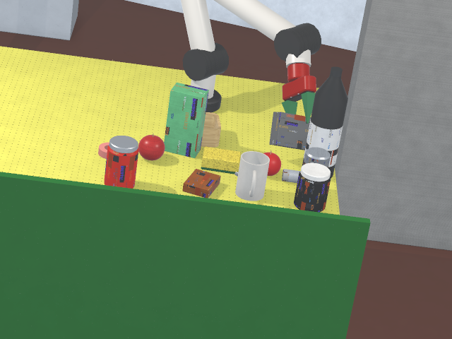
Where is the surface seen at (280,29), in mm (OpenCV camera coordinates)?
(151, -391, 3764)

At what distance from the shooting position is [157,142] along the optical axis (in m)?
3.586

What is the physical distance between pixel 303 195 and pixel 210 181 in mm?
245

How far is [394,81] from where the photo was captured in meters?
4.752

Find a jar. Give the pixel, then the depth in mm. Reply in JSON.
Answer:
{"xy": [312, 187], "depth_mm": 3439}

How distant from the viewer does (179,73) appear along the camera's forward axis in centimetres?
414.0

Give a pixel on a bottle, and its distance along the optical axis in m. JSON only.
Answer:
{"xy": [328, 116], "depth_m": 3.559}

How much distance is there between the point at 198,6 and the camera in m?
3.839

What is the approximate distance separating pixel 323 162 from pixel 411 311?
1.332m

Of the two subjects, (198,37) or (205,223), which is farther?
(198,37)

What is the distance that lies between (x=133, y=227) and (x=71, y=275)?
196mm

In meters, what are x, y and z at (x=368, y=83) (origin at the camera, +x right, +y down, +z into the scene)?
(0.502, -0.303, 4.758)

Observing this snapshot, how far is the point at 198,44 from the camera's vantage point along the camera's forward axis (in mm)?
3859

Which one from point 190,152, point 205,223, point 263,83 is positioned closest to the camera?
point 205,223

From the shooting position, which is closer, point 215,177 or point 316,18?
point 215,177

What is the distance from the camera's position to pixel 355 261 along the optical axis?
10.145 feet

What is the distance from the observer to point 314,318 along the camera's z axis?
3168mm

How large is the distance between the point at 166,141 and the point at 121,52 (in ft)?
8.820

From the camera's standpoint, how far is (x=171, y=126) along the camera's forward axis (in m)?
3.637
